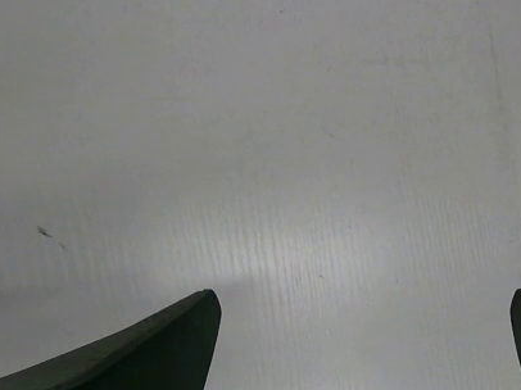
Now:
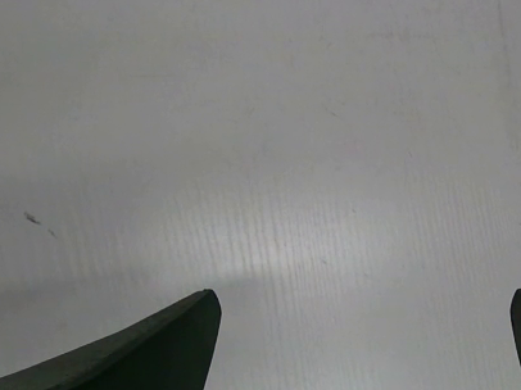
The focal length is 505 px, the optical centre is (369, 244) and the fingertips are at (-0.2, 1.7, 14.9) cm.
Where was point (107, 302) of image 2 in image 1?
[112, 311]
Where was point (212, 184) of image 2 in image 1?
[214, 200]
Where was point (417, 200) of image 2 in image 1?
[411, 218]
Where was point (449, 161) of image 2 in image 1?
[442, 180]
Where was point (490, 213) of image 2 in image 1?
[482, 231]
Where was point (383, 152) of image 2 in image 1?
[378, 171]
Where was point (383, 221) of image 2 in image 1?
[377, 237]
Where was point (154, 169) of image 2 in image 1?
[159, 186]
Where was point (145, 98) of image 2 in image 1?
[151, 118]
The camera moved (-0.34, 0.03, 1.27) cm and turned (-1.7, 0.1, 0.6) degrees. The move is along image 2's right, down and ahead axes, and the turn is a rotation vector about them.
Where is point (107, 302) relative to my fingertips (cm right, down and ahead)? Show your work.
Match in image 1: (112, 311)
Lens distortion: small
With the camera's turn undone = (112, 311) rotated by (1.7, -0.1, -0.6) degrees = (112, 299)
Disparity in x = 112 − 107 = 5 px, too small to triangulate
Depth by eye ≈ 24.4 cm
Right of the camera = (x − centre x) × depth ÷ focal length = (107 − 369) × 24.4 ÷ 505 = -12.7 cm
Down from the camera = (y − centre y) × depth ÷ focal length = (302 − 244) × 24.4 ÷ 505 = 2.8 cm
From the fingertips = (right, down, depth) − fingertips = (-12.7, 2.8, 24.4) − (-0.2, 1.7, 14.9) = (-12.5, 1.1, 9.5) cm
Between the fingers? no
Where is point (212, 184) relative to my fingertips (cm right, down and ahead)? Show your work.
Match in image 1: (214, 200)
Lens distortion: small
With the camera's turn undone = (214, 200) rotated by (1.7, -0.1, -0.6) degrees = (212, 186)
Disparity in y = 186 − 184 = 2 px, too small to triangulate
Depth by eye ≈ 26.7 cm
Right of the camera = (x − centre x) × depth ÷ focal length = (212 − 369) × 26.7 ÷ 505 = -8.3 cm
Down from the camera = (y − centre y) × depth ÷ focal length = (184 − 244) × 26.7 ÷ 505 = -3.2 cm
From the fingertips = (right, down, depth) − fingertips = (-8.3, -3.2, 26.7) − (-0.2, 1.7, 14.9) = (-8.1, -4.9, 11.8) cm
Between the fingers? no
